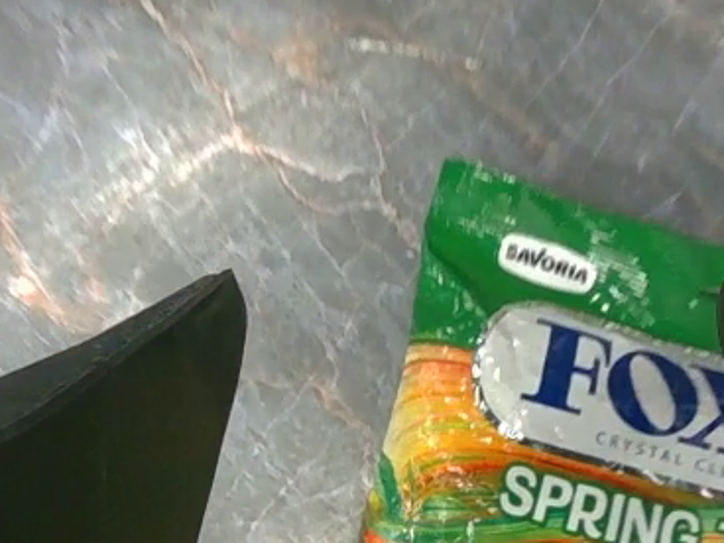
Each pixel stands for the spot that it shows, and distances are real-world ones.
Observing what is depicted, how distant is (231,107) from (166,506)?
124mm

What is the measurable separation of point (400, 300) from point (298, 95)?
58 mm

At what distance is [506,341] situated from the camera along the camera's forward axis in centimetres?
19.1

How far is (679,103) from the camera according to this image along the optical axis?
0.204 m

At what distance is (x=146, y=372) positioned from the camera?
11.4cm

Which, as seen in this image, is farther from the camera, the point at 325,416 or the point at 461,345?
the point at 325,416

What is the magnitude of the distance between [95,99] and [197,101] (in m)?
0.026

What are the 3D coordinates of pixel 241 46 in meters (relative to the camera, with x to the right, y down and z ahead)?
(-0.030, -0.058, 0.220)

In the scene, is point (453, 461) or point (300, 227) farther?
point (300, 227)

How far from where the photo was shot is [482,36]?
210 millimetres

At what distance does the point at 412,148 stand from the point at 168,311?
103 millimetres

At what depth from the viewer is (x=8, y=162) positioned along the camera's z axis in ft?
0.757

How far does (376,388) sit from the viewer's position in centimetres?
22.0

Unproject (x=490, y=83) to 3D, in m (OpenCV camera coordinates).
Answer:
(0.033, -0.048, 0.211)

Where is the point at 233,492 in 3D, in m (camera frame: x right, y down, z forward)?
(-0.031, 0.055, 0.227)

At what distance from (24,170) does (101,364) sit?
14.1 cm

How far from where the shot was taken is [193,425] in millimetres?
131

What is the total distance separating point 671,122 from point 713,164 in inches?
0.58

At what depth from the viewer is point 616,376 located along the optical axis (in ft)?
0.619

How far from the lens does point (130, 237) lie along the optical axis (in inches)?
8.94

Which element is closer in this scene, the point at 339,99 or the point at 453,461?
the point at 453,461
